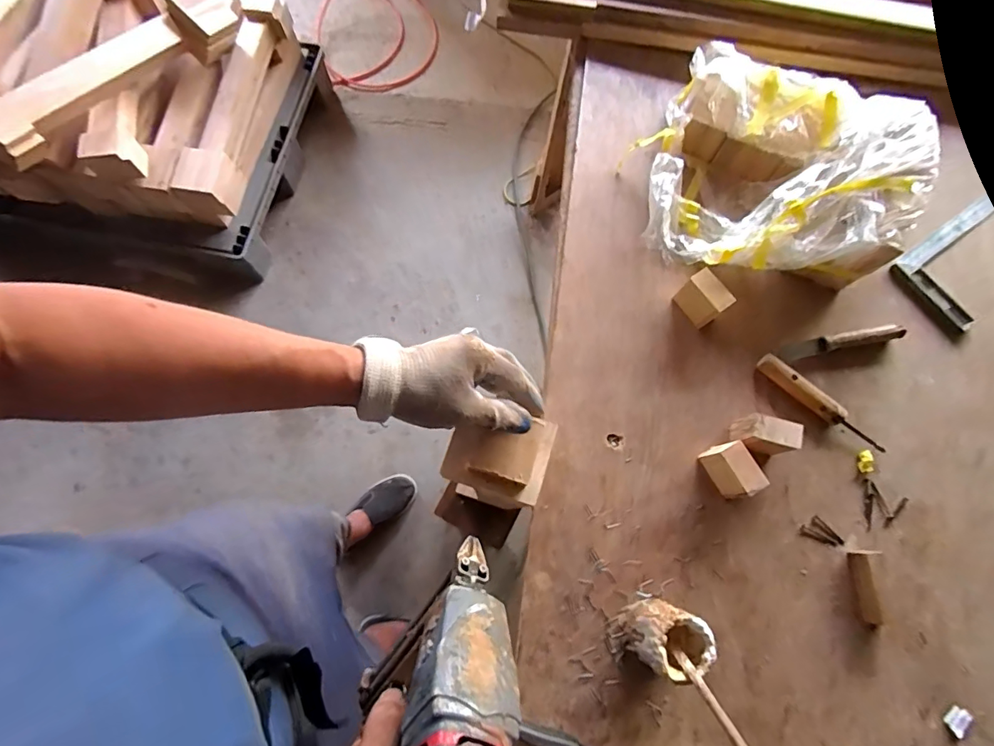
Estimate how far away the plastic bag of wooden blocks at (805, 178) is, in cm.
68.5
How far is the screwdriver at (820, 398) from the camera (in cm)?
63.6
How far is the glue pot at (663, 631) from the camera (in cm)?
51.5
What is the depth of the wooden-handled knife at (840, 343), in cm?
66.3
